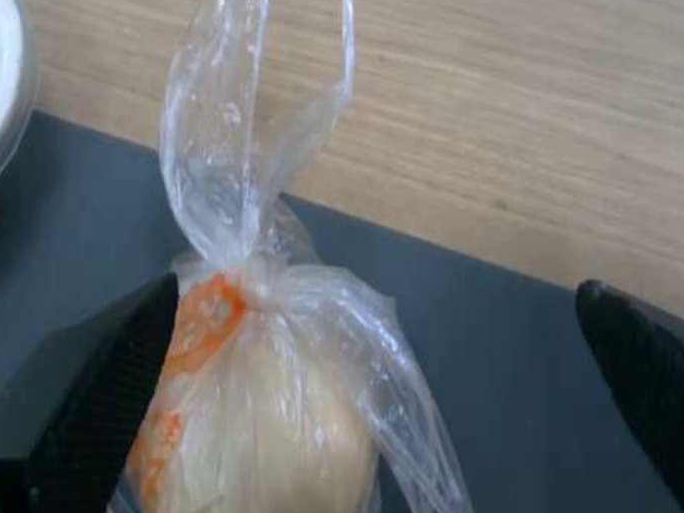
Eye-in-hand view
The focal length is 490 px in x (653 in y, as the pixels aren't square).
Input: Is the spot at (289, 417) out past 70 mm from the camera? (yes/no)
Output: yes
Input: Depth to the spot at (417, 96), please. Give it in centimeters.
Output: 26.0 cm
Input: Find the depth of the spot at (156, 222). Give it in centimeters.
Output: 21.4 cm
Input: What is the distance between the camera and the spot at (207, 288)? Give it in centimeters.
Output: 13.3 cm
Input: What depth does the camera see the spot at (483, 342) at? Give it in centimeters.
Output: 20.1 cm
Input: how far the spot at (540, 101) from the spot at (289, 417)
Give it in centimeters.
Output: 20.7 cm
